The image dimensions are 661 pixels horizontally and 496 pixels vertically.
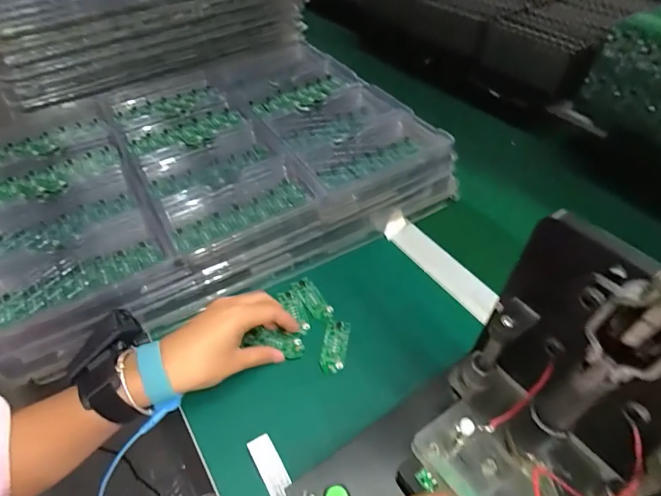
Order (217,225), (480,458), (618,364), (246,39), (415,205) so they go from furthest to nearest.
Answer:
(246,39), (415,205), (217,225), (480,458), (618,364)

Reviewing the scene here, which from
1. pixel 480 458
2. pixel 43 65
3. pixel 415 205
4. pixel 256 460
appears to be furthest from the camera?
pixel 43 65

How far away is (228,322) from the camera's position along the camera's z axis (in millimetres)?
360

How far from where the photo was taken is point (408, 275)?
1.719 ft

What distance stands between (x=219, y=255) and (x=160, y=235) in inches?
3.14

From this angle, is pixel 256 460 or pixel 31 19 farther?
pixel 31 19

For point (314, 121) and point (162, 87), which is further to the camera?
point (162, 87)

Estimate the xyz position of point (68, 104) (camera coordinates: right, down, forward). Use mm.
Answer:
(-409, -223, 632)

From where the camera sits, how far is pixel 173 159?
537 millimetres

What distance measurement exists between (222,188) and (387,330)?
0.887 ft

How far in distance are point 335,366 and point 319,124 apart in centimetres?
34.4

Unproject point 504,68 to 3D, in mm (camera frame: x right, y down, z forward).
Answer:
(299, -309, 753)

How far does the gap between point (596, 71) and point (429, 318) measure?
462 mm

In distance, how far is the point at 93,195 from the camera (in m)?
0.498

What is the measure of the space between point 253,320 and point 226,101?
0.394 metres

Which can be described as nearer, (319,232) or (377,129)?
(319,232)

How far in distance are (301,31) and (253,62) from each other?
0.635ft

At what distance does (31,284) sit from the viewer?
0.406 meters

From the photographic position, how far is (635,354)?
0.160 metres

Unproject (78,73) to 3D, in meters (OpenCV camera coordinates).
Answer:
(-0.401, -0.277, 0.647)

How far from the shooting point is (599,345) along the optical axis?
0.557 ft

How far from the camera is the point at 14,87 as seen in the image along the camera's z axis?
0.616m

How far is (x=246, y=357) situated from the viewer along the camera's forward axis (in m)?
0.378
